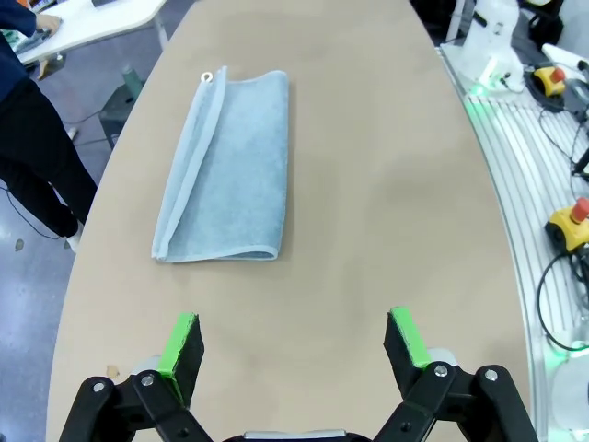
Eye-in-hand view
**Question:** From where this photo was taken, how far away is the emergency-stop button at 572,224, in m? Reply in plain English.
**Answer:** The camera depth at the emergency-stop button at 572,224 is 0.476m.

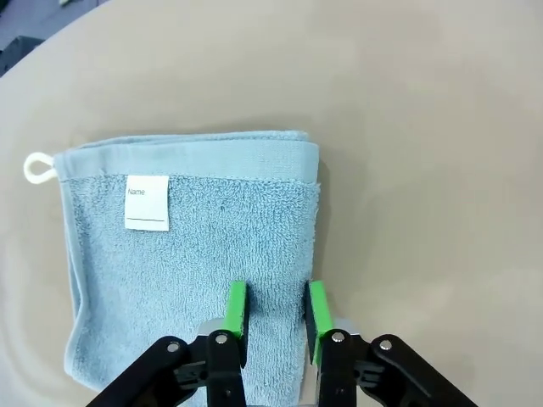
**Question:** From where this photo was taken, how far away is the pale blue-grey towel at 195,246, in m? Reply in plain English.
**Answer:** The camera depth at the pale blue-grey towel at 195,246 is 0.153m.

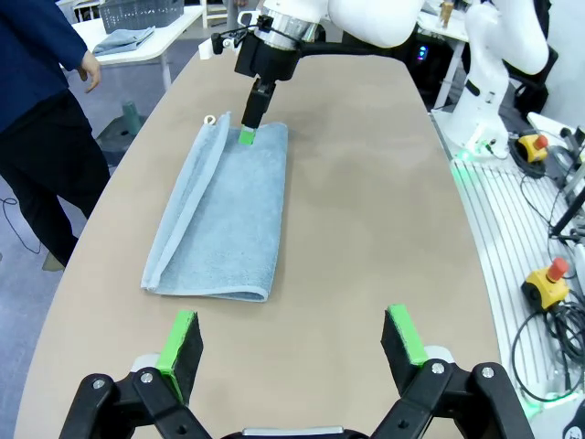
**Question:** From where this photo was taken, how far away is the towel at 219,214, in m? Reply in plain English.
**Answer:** The camera depth at the towel at 219,214 is 0.464m.

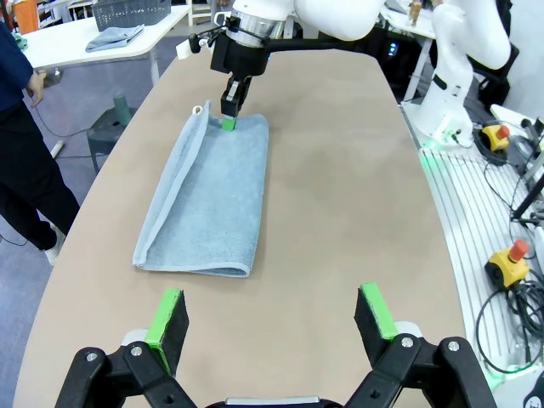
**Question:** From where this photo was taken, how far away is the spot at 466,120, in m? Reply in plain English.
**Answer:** The camera depth at the spot at 466,120 is 0.784m.

